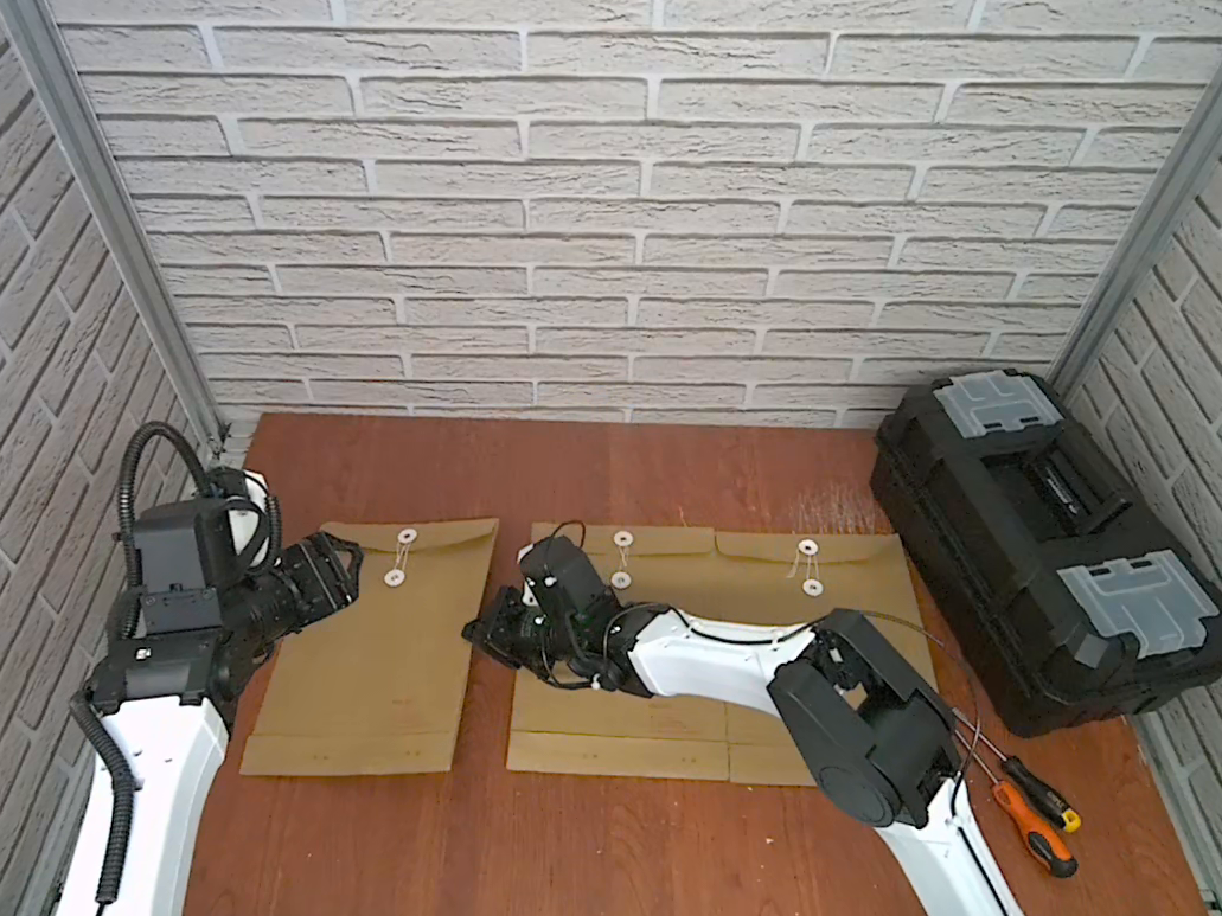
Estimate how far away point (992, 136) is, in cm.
94.0
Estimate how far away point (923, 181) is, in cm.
98.3
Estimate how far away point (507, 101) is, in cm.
90.5
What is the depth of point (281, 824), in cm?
87.9
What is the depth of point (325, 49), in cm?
87.2
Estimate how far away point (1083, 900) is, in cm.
84.1
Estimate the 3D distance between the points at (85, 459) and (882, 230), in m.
0.959
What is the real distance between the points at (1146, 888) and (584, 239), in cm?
91.7
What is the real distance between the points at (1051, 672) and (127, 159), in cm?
112.6
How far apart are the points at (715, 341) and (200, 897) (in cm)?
88.3
